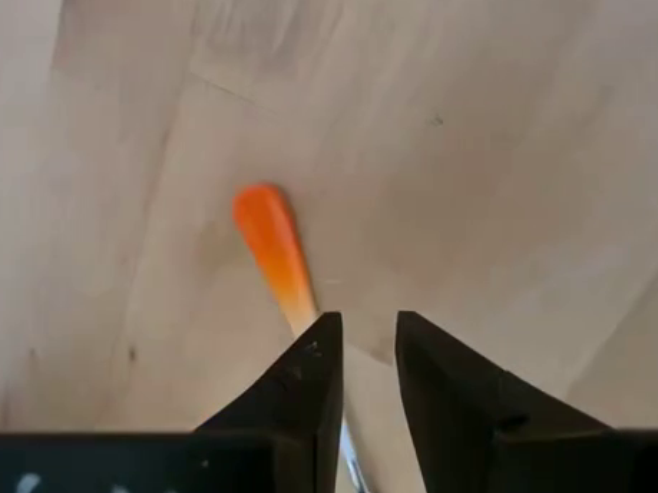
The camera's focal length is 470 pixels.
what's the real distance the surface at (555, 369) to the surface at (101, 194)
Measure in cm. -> 15.6 centimeters
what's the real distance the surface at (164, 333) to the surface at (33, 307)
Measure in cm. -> 6.1 centimeters
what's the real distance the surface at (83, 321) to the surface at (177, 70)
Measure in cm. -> 10.3 centimeters
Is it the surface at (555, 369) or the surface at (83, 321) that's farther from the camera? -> the surface at (83, 321)
